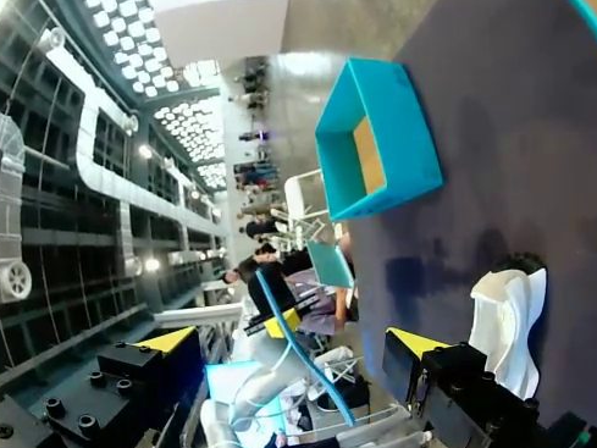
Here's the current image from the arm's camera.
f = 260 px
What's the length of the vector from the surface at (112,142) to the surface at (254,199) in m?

4.46 m.

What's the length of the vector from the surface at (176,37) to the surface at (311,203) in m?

4.89 m.

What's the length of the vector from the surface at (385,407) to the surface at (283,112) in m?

5.76 m.

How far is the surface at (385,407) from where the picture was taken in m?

2.38 m.

